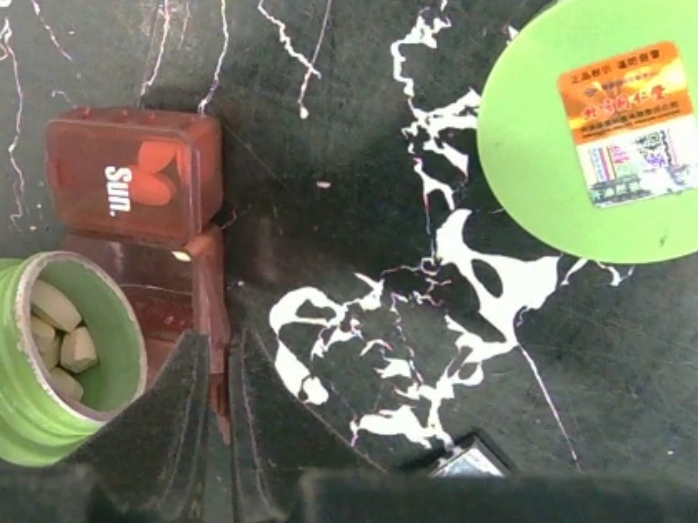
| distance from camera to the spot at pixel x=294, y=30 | 0.162 m. |
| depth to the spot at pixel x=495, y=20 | 0.148 m. |
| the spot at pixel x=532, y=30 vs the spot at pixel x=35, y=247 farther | The spot at pixel x=35, y=247. |
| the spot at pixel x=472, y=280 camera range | 0.171 m. |
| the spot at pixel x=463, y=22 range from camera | 0.149 m. |
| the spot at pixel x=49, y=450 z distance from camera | 0.148 m. |
